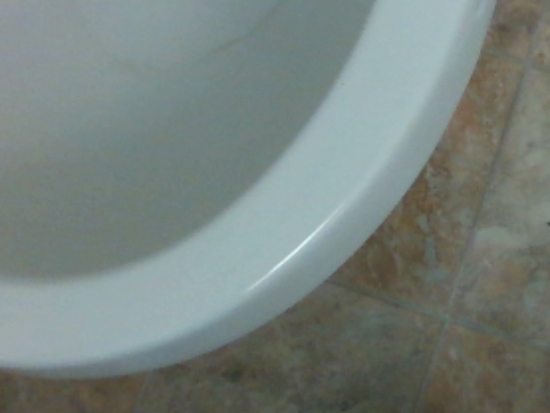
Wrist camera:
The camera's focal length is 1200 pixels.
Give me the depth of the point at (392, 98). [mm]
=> approx. 514 mm
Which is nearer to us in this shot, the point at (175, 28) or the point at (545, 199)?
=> the point at (175, 28)
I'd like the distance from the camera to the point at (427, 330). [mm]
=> approx. 875 mm
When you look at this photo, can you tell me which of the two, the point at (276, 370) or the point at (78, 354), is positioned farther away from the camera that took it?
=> the point at (276, 370)
